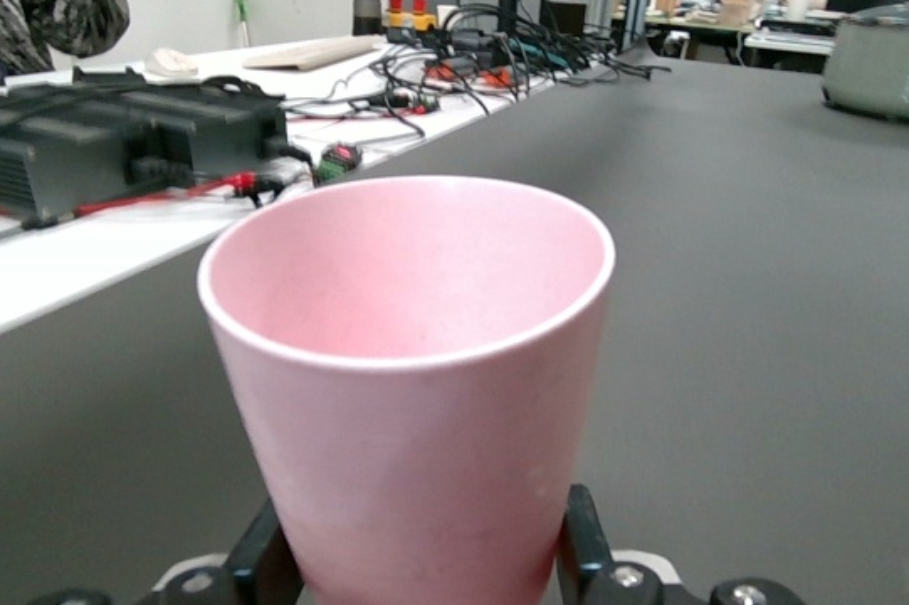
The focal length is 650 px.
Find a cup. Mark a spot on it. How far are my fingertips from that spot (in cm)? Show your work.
Where the fingertips would meet: at (433, 545), depth: about 16.4 cm
Cup: at (407, 325), depth: about 15.1 cm
Ahead = object depth - fingertip depth = 15.1 - 16.4 = -1.3 cm
Right of the fingertips: about -0.5 cm
Down from the fingertips: about -5.6 cm
Straight-line distance = sqrt(ahead^2 + right^2 + down^2) = sqrt((-1.3)^2 + (-0.5)^2 + (-5.6)^2) = 5.8 cm
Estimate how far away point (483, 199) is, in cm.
14.1
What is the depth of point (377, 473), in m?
0.091
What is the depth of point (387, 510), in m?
0.096
